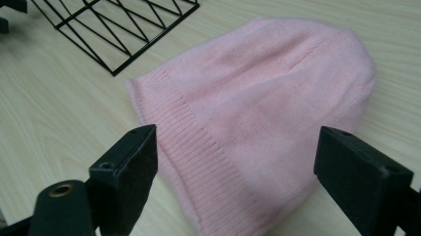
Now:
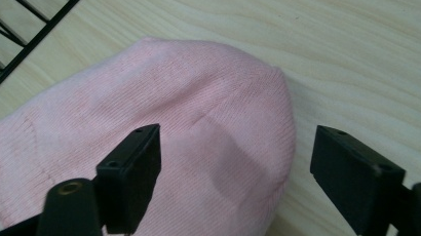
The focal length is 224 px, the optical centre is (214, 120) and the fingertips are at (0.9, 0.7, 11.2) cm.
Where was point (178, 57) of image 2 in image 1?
[283, 25]
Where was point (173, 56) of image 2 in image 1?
[279, 24]
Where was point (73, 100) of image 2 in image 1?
[204, 54]
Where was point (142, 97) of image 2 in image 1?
[259, 46]
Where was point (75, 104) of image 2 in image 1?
[205, 57]
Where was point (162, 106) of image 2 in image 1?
[273, 51]
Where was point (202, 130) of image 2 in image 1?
[299, 70]
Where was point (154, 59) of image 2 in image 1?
[267, 25]
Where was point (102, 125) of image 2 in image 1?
[223, 71]
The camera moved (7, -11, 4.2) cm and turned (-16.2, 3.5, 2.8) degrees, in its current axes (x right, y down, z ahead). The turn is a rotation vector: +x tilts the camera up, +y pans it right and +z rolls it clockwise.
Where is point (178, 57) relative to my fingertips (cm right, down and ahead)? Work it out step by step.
Match in image 1: (283, 25)
Lens distortion: small
With the camera's turn undone = (283, 25) rotated by (16.2, -3.5, -2.8) degrees = (272, -64)
Shift in y = -64 - 57 = -121 px
Pixels from centre = -64 - 120 = -184 px
Depth = (focal length · move down - pixels from centre · move ahead) / shift = (224 · (-11) - (-184) · 4.2) / (-121) = (-2464 - (-772.8)) / (-121) = -1691.2 / (-121) = 14.0 cm
Right of the camera = (x - centre x) · depth / focal length = (178 - 214) · 14.0 / 224 = -2.2 cm
Down from the camera = (y - centre y) · depth / focal length = (57 - 120) · 14.0 / 224 = -3.9 cm
From the fingertips = (right, down, depth) - fingertips = (-2.2, -3.9, 14.0) - (0.9, 0.7, 11.2) = (-3.1, -4.6, 2.8) cm
Between the fingers? no
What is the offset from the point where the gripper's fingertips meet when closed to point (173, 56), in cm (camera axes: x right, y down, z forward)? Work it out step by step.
Match in image 1: (279, 24)
Lens distortion: small
With the camera's turn undone = (279, 24) rotated by (16.2, -3.5, -2.8) degrees = (268, -65)
Shift in y = -65 - 56 = -121 px
Pixels from centre = -65 - 120 = -185 px
Depth = (focal length · move down - pixels from centre · move ahead) / shift = (224 · (-11) - (-185) · 4.2) / (-121) = (-2464 - (-777)) / (-121) = -1687 / (-121) = 13.9 cm
Right of the camera = (x - centre x) · depth / focal length = (173 - 214) · 13.9 / 224 = -2.5 cm
Down from the camera = (y - centre y) · depth / focal length = (56 - 120) · 13.9 / 224 = -4.0 cm
From the fingertips = (right, down, depth) - fingertips = (-2.5, -4.0, 13.9) - (0.9, 0.7, 11.2) = (-3.4, -4.7, 2.7) cm
Between the fingers? no
